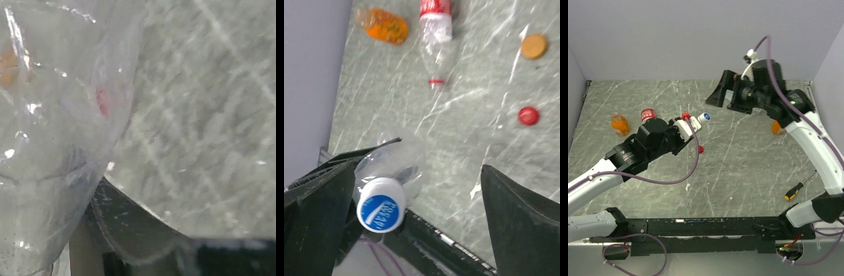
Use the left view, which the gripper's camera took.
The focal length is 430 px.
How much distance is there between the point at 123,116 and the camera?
386mm

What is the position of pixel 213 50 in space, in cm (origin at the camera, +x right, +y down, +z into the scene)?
(6.2, -7.5, 38.5)

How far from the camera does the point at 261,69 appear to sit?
1.233 ft

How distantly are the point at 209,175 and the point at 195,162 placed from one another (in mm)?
15

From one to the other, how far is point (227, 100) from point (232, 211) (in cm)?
8.9

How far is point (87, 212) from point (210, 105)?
0.967 ft

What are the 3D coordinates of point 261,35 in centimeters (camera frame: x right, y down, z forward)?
(9.9, -8.6, 38.1)

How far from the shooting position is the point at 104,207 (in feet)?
0.31

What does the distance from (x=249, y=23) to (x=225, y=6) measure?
0.03 meters

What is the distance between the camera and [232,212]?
361 millimetres

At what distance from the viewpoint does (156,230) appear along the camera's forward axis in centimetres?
8.5

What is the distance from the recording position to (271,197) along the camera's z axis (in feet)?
1.18

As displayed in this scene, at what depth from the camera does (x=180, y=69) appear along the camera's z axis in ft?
1.27

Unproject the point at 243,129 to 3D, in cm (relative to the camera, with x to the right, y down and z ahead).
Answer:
(8.1, -0.8, 37.0)

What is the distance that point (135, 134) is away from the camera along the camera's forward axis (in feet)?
1.26

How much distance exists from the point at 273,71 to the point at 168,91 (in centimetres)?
8.3

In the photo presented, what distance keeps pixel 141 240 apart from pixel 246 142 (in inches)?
11.93

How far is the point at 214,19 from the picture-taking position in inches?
15.33
